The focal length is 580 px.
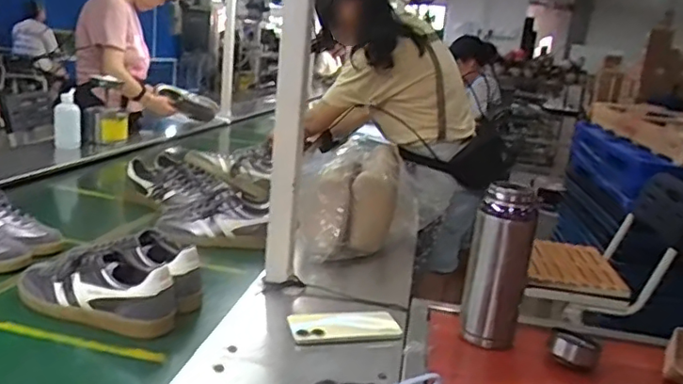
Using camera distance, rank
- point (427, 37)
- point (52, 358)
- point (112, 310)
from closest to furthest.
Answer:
point (52, 358) < point (112, 310) < point (427, 37)

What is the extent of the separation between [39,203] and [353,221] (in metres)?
1.228

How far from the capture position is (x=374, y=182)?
3.920 feet

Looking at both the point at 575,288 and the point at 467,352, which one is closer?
the point at 467,352

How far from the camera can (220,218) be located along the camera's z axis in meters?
1.274

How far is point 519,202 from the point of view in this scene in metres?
0.766

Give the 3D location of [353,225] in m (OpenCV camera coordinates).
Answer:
(0.024, 0.068, 1.178)

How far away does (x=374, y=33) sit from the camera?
5.110ft

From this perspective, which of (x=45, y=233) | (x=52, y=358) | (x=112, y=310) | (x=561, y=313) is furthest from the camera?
(x=561, y=313)

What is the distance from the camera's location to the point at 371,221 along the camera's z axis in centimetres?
119.4

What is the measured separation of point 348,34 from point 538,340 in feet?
3.589

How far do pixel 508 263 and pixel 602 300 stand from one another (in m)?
0.976

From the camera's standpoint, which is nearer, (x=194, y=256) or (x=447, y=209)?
(x=194, y=256)

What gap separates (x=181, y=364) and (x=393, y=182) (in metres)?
0.622

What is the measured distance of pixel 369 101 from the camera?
5.426 ft

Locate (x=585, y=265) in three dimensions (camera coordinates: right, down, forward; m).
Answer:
(0.755, 0.228, 1.784)

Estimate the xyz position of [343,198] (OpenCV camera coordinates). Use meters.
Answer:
(0.005, 0.012, 1.157)

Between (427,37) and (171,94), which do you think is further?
(171,94)

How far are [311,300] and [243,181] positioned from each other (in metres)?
0.736

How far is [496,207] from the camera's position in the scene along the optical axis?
30.90 inches

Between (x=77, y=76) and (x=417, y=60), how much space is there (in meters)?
1.548

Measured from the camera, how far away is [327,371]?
2.584ft

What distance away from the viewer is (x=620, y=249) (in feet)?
7.852
